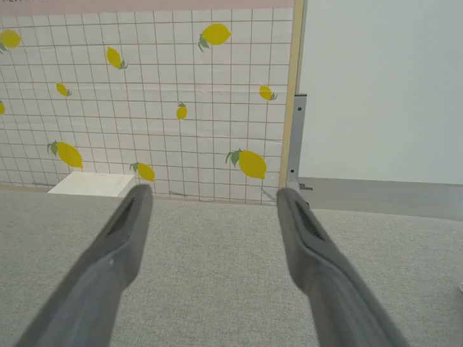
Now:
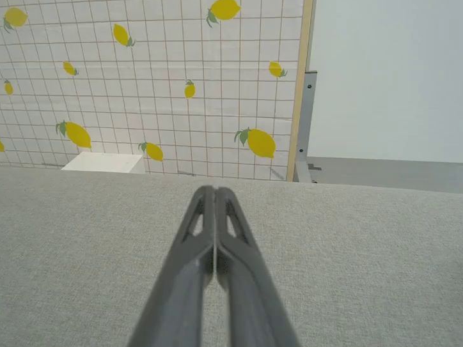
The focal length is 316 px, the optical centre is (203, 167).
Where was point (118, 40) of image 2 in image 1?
[111, 63]
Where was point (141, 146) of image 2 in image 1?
[132, 166]
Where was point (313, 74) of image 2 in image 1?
[303, 97]
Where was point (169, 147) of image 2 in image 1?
[161, 168]
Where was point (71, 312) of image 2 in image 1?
out of view
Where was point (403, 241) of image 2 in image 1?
[390, 270]
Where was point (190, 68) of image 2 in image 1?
[182, 91]
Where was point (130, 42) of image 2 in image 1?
[123, 65]
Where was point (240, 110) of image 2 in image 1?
[231, 132]
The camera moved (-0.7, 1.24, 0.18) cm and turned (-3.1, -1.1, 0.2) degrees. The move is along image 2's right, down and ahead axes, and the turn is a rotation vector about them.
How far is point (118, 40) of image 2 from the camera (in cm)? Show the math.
Match in image 1: (111, 63)
Lens distortion: small
Corrected for the turn = (111, 63) rotated by (3.1, 1.1, -0.2) degrees = (115, 45)
Disparity in y = 45 - 40 = 5 px, too small to triangulate
Depth ≈ 86.9 cm
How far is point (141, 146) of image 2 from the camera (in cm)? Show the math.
Match in image 1: (132, 166)
Lens distortion: small
Corrected for the turn = (132, 166) rotated by (3.1, 1.1, -0.2) degrees = (138, 149)
Disparity in x = 138 - 141 = -3 px, too small to triangulate
Depth ≈ 102.0 cm
